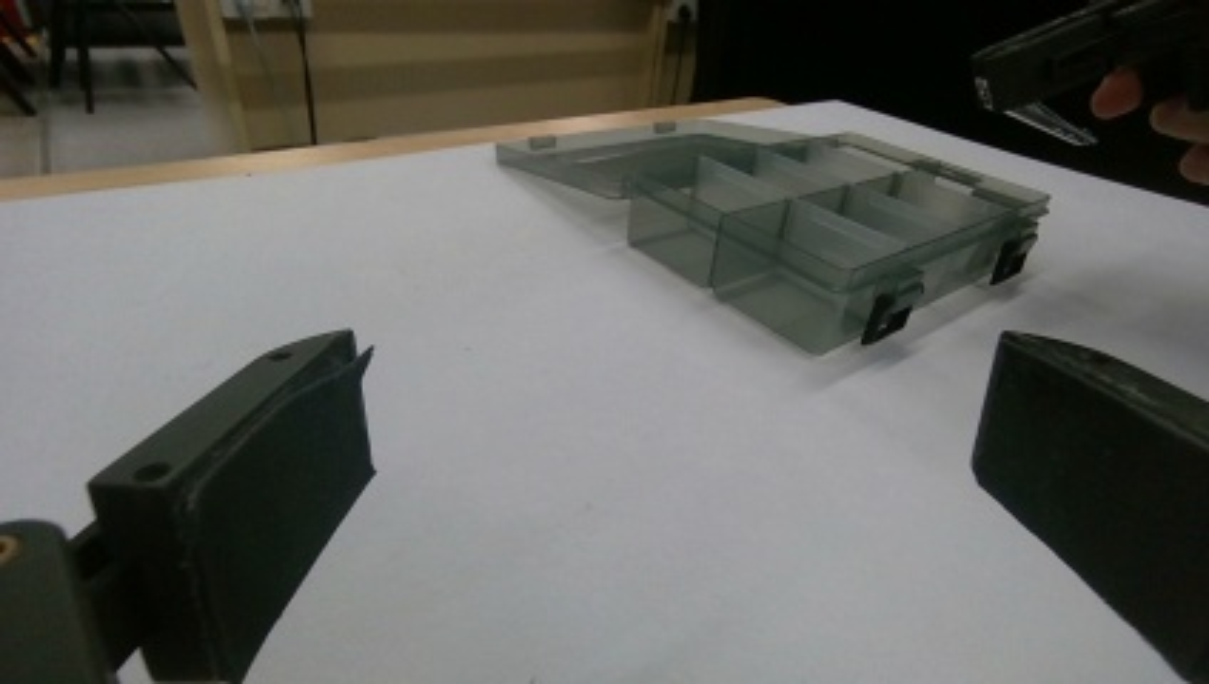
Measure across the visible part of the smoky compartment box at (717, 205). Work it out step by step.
Physical size ≈ 29.8 cm
Endpoints: (519, 142), (965, 285)
Apparent size = √((965 − 519)² + (285 − 142)²) = 468 px
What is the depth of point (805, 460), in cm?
20.9
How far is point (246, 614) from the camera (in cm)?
6.5
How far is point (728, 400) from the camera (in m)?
0.233
